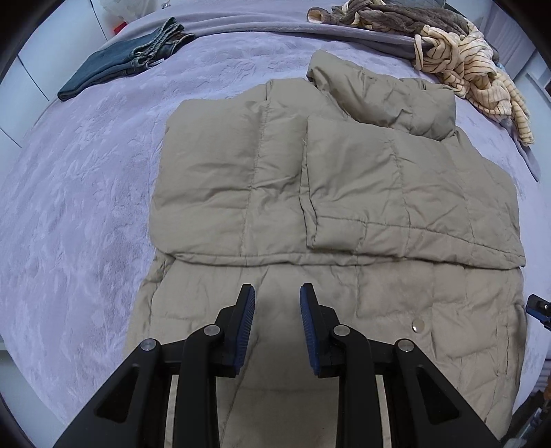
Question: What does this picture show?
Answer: It shows a robot gripper over a tan garment laid on a lavender cloth, with other fabrics near the top edge.

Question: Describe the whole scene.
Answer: A large tan garment is spread out, partly folded, on a pale lavender cloth surface. A piece of dark blue denim lies at the top left, and a bunched cream striped cloth lies with other fabric at the top right. Black gripper fingers reach in from the bottom.

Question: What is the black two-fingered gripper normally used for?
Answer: Grasping and moving objects.

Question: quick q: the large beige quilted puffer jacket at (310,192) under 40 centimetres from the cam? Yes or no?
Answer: yes

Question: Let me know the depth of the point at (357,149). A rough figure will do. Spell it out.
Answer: eighteen centimetres

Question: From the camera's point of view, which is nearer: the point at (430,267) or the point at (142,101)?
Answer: the point at (430,267)

